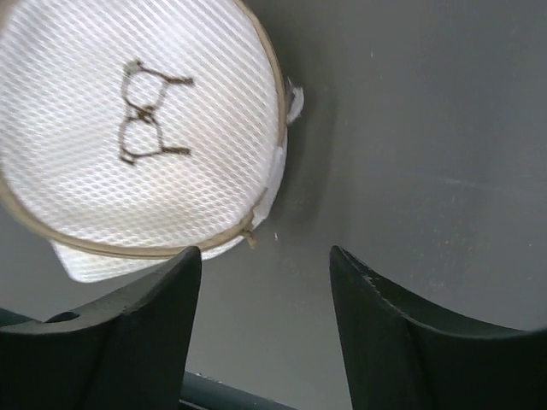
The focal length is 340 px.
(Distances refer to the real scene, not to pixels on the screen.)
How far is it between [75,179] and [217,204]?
3.12 inches

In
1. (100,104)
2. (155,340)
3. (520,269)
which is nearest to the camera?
(155,340)

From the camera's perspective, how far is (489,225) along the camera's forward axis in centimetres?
20.6

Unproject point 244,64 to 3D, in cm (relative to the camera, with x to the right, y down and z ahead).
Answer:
(-1.6, -8.0, 18.6)

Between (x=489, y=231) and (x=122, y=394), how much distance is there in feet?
0.709

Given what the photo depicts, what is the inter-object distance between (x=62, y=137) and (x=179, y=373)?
14.5 centimetres

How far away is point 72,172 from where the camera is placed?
0.604 ft

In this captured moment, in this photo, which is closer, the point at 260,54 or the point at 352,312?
the point at 352,312

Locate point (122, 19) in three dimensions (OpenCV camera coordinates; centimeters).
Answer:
(-8.0, -10.1, 17.6)

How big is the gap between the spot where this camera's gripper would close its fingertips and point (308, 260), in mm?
93

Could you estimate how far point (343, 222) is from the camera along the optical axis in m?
0.228

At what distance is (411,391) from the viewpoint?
0.216ft

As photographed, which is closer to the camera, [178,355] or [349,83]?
[178,355]

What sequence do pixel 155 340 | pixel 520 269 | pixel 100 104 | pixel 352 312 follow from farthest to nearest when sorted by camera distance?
pixel 520 269
pixel 100 104
pixel 352 312
pixel 155 340

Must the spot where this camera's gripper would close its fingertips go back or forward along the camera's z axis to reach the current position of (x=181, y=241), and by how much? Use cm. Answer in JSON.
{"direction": "forward", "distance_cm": 4.2}

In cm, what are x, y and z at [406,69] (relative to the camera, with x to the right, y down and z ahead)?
(8.5, -8.8, 21.2)

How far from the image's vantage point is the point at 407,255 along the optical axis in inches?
8.63

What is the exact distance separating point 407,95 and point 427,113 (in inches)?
0.68

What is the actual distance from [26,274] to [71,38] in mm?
229

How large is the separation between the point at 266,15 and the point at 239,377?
267 millimetres

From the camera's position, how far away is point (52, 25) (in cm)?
17.5

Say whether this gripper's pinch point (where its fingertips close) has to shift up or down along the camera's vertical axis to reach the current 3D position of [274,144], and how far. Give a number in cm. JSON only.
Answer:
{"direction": "up", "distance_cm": 5.7}

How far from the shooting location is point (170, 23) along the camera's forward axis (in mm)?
178

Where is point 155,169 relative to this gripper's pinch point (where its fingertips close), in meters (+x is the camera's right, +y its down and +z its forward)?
(-0.063, -0.042, 0.039)

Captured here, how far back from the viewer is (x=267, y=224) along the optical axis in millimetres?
241

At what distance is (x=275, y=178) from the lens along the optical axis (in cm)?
20.0

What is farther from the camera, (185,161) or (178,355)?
(185,161)
